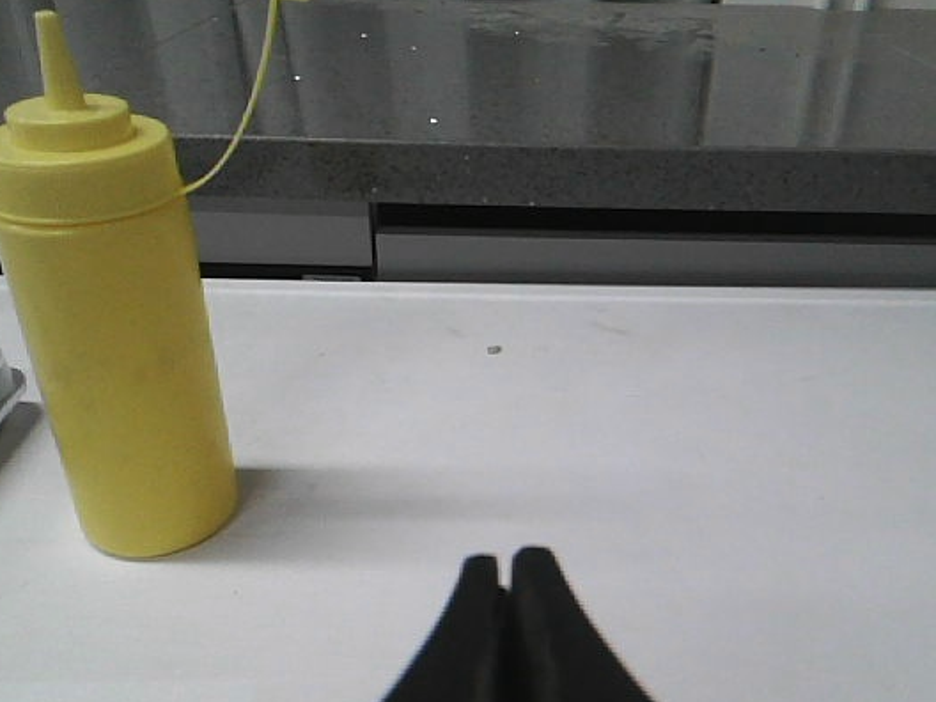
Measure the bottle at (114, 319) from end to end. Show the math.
Physical span ≈ 19.6 cm
Opposite edges: (38, 12), (173, 552)
Span in pixels = √((173 − 38)² + (552 − 12)²) = 557 px
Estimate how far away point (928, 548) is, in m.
0.364
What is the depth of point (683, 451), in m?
0.421
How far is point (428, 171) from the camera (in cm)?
53.9
